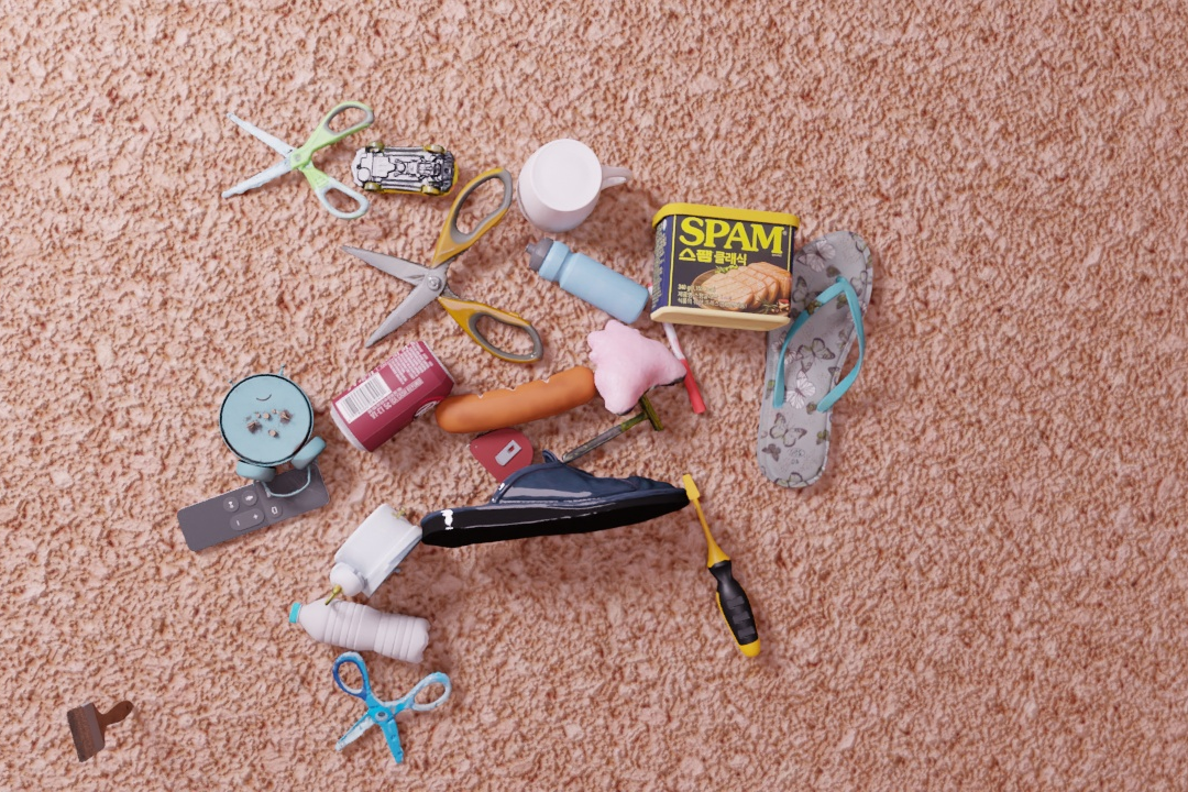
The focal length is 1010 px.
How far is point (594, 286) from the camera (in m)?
0.98
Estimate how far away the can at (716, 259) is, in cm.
99.1
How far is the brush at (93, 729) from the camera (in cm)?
92.8
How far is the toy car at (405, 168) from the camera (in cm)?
99.3
